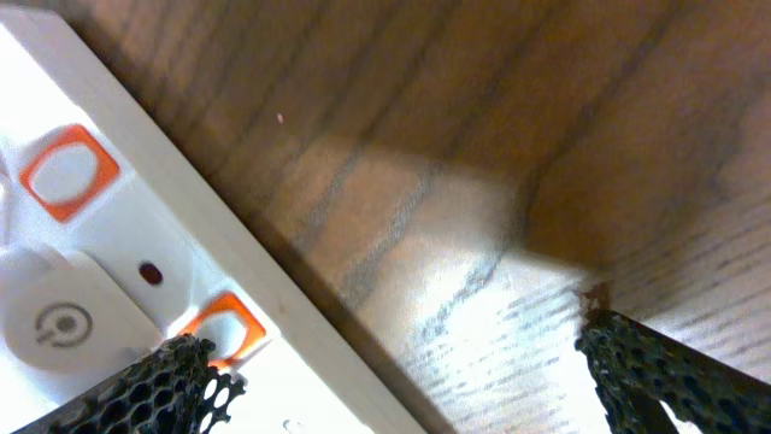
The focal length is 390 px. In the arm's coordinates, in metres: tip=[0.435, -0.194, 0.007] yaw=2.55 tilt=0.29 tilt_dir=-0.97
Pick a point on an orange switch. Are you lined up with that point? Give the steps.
Orange switch: at (74, 169)
Going straight down, the gripper lands at: (398, 319)
Offset right in the picture: about -0.075 m
Offset up in the picture: about 0.044 m
Picture right, in the arm's axes = (cos(yaw), sin(yaw)) = (cos(2.55), sin(2.55)) = (-0.830, 0.558)
Picture up, in the arm's axes = (-sin(yaw), cos(yaw)) = (-0.558, -0.830)
Move = offset right * picture right + offset up * picture up = -0.075 * (-0.830, 0.558) + 0.044 * (-0.558, -0.830) = (0.038, -0.078) m
New position = tip + move = (0.435, -0.194) + (0.038, -0.078) = (0.473, -0.272) m
Distance to move = sqrt(0.038^2 + (-0.078)^2) = 0.087 m
Lined up (within 0.02 m)? 0.087 >= 0.02, so no
